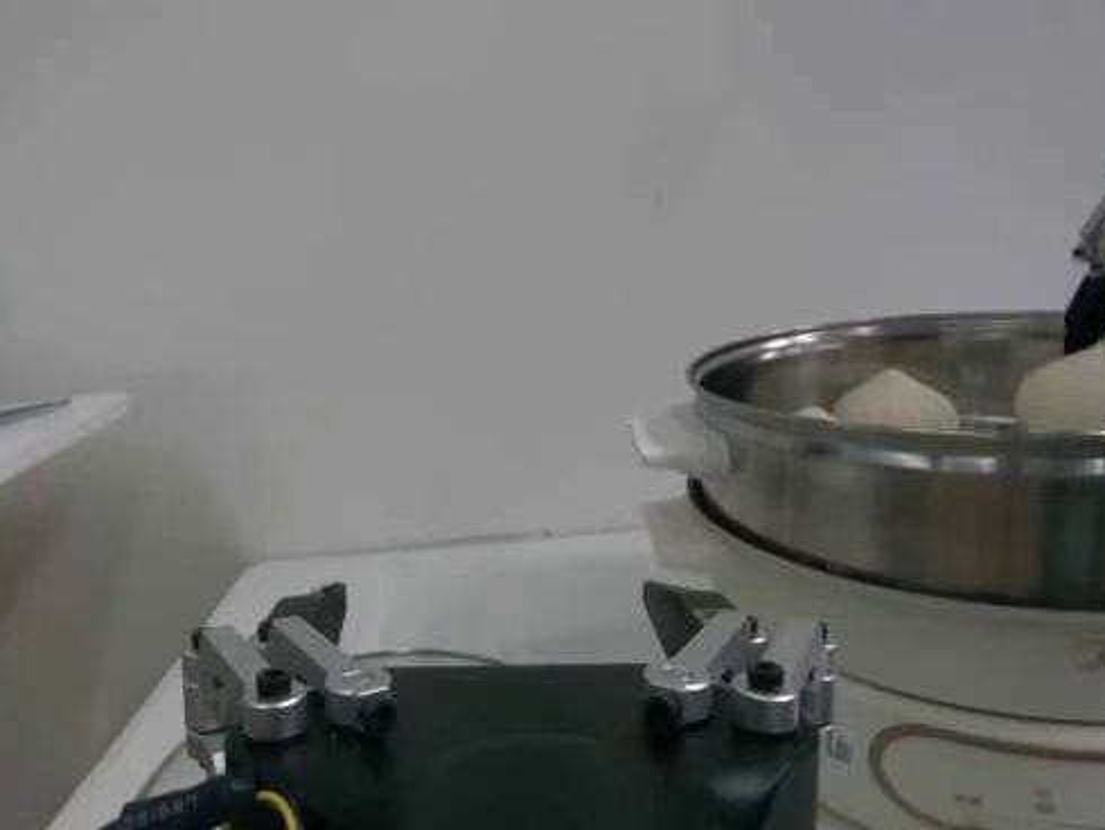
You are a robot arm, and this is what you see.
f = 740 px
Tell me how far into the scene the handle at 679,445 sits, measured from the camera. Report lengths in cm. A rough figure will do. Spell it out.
Forty centimetres
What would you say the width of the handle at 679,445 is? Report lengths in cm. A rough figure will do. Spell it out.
Four centimetres
